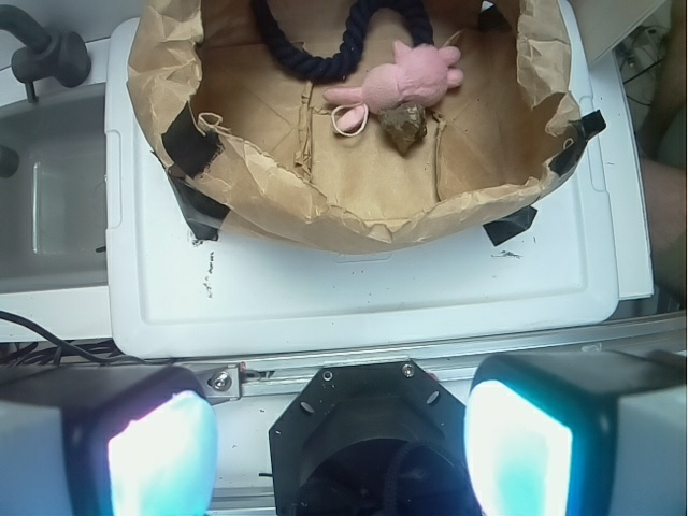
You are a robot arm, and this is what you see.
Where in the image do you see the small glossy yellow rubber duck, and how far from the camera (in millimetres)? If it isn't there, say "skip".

skip

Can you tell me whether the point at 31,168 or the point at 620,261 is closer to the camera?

the point at 620,261

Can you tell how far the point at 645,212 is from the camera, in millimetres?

about 277 mm

